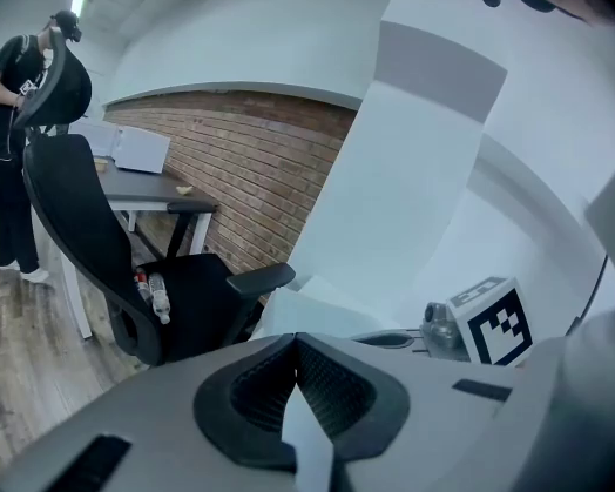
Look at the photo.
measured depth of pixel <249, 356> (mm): 72
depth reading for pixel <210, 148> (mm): 953
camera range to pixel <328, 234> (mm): 594
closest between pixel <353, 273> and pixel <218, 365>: pixel <218, 365>
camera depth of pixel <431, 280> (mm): 503
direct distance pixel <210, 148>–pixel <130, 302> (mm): 1040
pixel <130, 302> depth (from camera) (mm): 273
